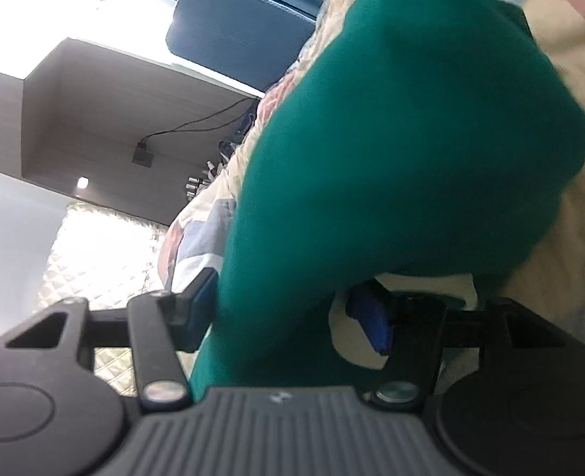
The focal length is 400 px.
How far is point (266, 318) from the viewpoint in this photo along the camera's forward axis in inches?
4.22

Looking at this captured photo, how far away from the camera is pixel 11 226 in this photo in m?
1.09

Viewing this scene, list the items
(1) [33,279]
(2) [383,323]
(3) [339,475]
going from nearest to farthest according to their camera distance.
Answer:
(3) [339,475] → (2) [383,323] → (1) [33,279]

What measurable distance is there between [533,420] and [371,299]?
5.9 centimetres

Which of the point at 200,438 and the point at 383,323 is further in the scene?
the point at 383,323

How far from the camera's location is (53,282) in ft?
3.44

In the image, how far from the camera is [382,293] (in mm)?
103

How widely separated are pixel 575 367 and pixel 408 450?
0.127ft

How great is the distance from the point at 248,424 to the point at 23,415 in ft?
0.12

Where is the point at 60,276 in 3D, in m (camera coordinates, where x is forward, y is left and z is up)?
(1.069, 0.706, -0.135)

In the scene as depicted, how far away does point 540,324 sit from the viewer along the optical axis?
77mm

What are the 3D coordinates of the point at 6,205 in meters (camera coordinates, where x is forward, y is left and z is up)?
(1.109, 0.982, 0.080)

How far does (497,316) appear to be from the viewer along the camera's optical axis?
0.08m

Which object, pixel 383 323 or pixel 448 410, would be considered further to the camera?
pixel 383 323

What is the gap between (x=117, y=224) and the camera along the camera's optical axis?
1281 millimetres

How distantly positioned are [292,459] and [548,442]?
0.04m

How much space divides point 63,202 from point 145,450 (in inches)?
56.46

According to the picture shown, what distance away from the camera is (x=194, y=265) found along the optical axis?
804 mm

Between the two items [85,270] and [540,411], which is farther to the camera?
[85,270]

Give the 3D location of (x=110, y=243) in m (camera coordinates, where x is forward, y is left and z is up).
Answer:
(1.225, 0.603, -0.029)

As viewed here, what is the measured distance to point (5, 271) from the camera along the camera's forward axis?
101.2 centimetres

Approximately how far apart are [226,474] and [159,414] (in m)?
0.02

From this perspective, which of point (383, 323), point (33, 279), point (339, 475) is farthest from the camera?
point (33, 279)
